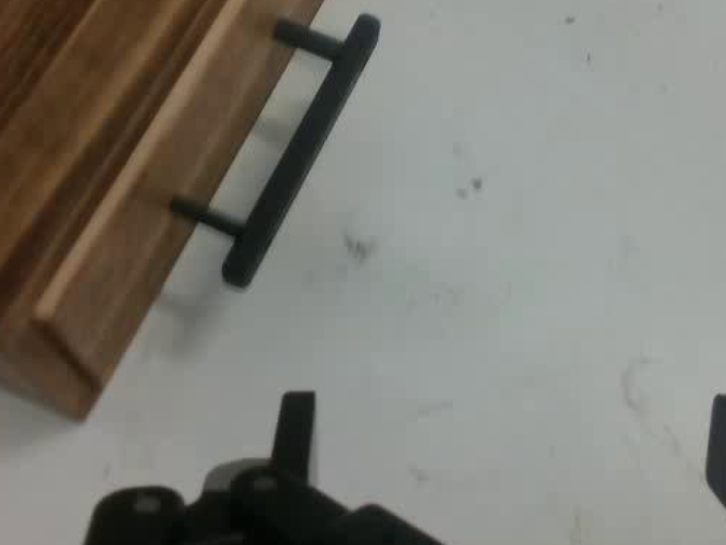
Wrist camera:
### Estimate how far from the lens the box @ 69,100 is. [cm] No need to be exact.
Somewhere near 40 centimetres.

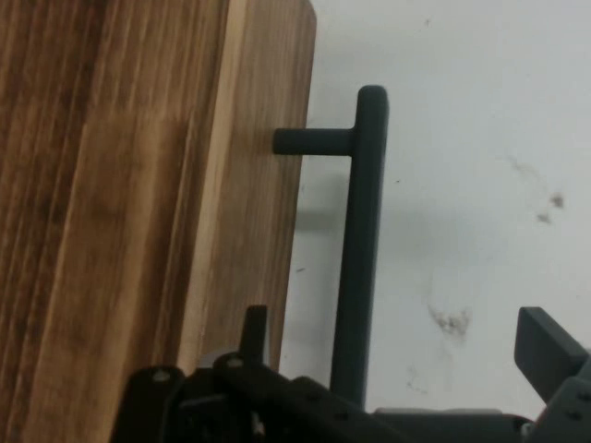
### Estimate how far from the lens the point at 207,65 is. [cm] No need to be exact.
Somewhere near 22 centimetres.

